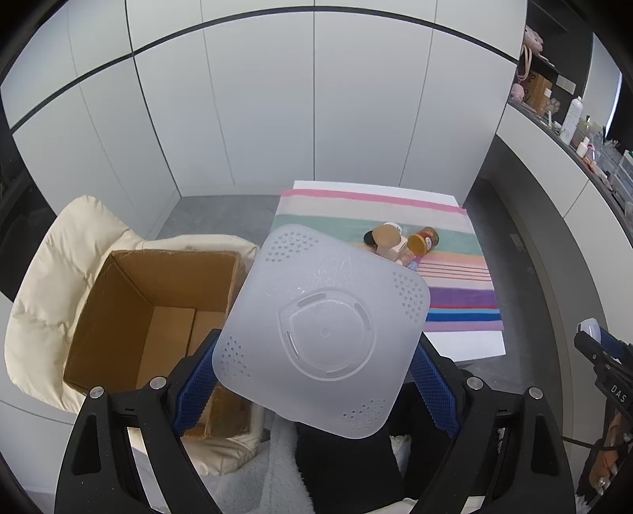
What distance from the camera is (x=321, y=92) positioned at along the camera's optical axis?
85.5cm

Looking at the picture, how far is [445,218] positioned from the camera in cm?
65.6

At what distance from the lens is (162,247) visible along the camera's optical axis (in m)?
0.51

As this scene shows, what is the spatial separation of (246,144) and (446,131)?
1000 mm

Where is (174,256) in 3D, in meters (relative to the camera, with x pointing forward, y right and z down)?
(0.366, -0.239, -0.018)

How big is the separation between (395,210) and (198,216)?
3.694 ft

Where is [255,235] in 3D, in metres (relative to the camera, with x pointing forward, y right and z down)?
(1.214, -0.300, -0.164)

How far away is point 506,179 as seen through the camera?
137.7 cm

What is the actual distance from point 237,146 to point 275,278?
49.45 inches

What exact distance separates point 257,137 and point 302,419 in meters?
1.24

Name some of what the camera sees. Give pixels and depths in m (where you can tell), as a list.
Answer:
- cream padded chair [59,285]
- translucent white square lid [323,332]: 0.095 m

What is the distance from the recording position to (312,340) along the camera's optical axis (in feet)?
0.31

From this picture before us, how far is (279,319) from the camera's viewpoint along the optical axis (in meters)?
0.10

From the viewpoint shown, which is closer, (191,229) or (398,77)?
(398,77)

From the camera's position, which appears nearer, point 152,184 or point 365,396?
point 365,396

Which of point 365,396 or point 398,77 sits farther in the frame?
point 398,77

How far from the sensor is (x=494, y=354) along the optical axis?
419 millimetres

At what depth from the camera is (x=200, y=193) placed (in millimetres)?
1396
